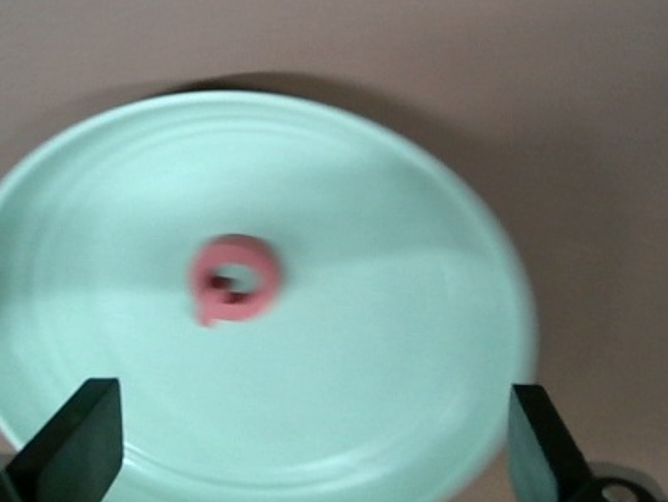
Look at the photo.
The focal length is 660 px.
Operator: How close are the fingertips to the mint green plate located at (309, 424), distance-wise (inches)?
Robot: 4.6 in in a straight line.
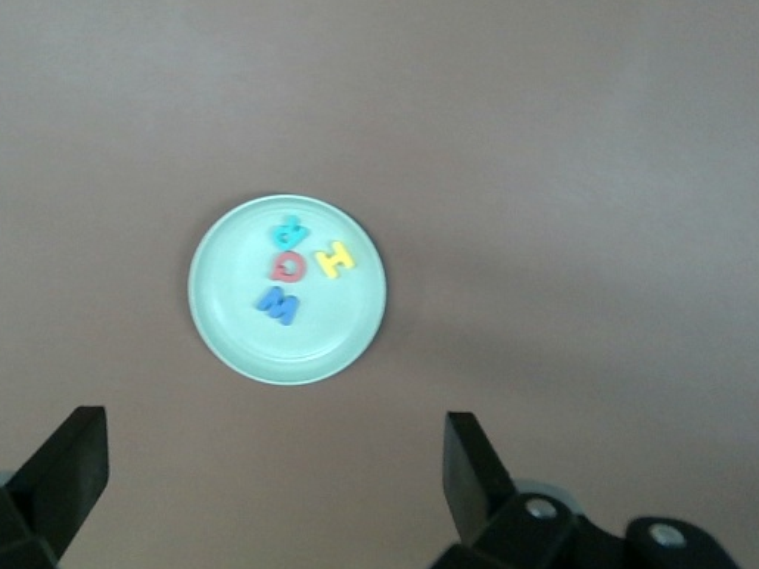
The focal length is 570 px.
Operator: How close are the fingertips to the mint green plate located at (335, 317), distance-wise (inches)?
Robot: 17.6 in in a straight line.
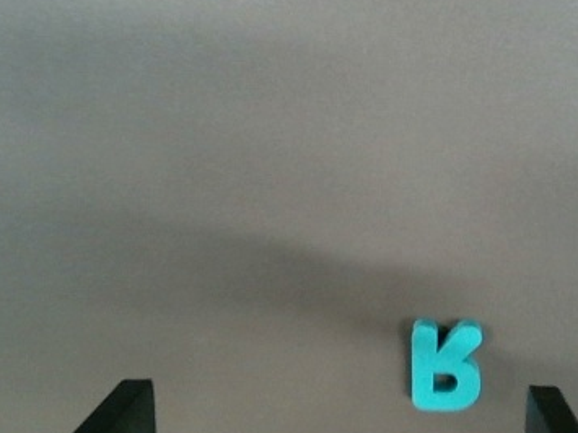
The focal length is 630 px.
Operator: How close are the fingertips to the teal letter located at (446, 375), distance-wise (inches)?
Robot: 3.2 in in a straight line.
